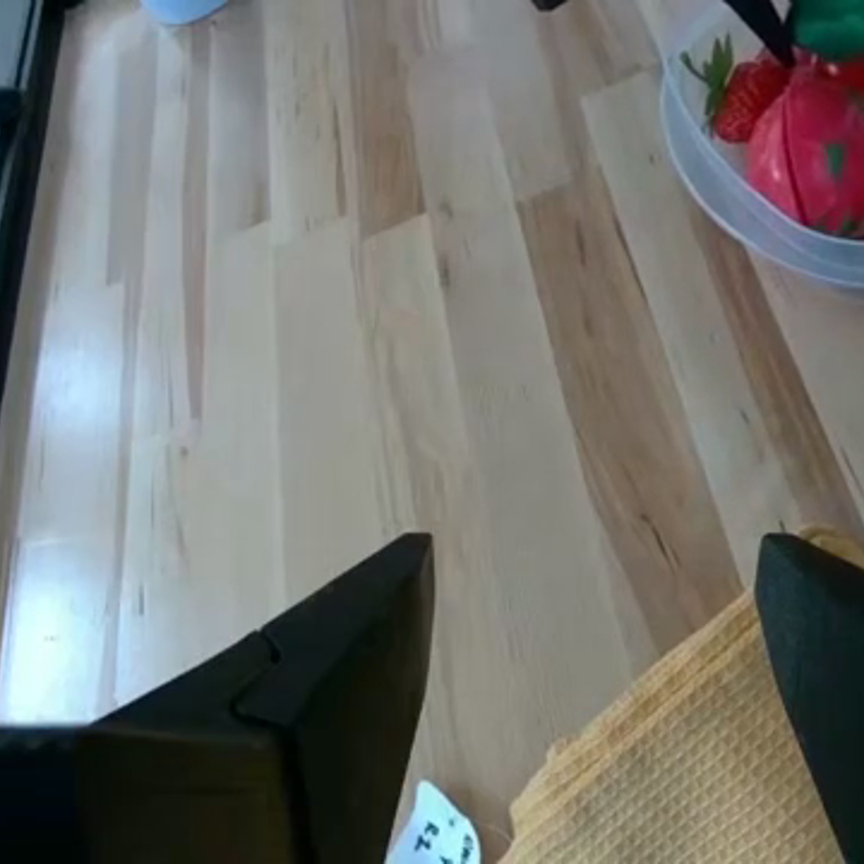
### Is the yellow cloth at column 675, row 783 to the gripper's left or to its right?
right

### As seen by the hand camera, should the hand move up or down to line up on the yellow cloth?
down

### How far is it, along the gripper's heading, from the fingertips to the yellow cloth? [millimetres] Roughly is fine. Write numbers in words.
seventy-two millimetres

